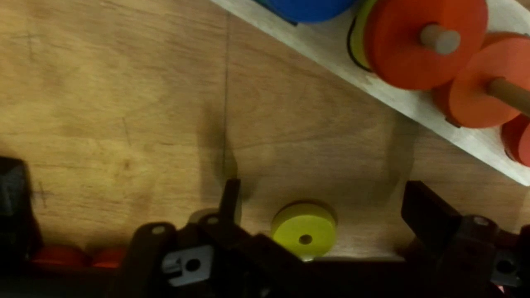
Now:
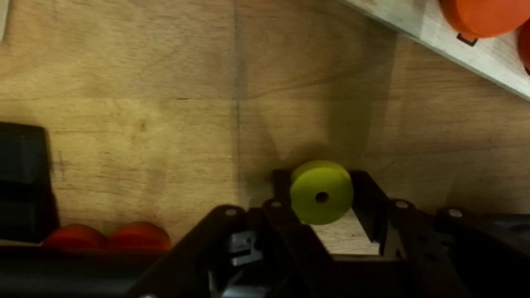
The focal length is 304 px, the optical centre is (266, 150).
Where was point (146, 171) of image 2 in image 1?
[129, 204]
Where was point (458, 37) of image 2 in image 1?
[446, 119]
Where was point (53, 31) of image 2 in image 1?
[29, 71]
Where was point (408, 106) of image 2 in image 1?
[390, 166]
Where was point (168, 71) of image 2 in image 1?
[153, 118]
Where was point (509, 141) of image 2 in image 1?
[479, 201]
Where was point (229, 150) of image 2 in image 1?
[213, 191]
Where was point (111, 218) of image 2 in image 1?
[94, 241]
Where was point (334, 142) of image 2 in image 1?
[316, 191]
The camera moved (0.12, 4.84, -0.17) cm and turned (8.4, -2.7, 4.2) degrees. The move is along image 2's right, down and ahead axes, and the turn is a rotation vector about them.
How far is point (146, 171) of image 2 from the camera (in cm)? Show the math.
Match in image 1: (129, 204)
Lens distortion: small
Without the rotation = (129, 204) rotated by (-8.4, 2.7, -4.2) degrees = (147, 260)
Disparity in y = 260 - 171 = 89 px
Pixels from centre = 260 - 150 = 110 px
Depth = (focal length * move down - pixels from centre * move ahead) / disparity = (304 * 4.84 - 110 * (-0.17)) / 89 = (1471.36 - (-18.7)) / 89 = 1490.06 / 89 = 16.7 cm
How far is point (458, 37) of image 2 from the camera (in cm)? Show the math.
Match in image 1: (446, 119)
Lens distortion: small
Without the rotation = (446, 119) rotated by (-8.4, 2.7, -4.2) degrees = (463, 149)
Disparity in y = 149 - 37 = 112 px
Pixels from centre = 149 - 150 = -1 px
Depth = (focal length * move down - pixels from centre * move ahead) / disparity = (304 * 4.84 - (-1) * (-0.17)) / 112 = (1471.36 - 0.17) / 112 = 1471.19 / 112 = 13.1 cm
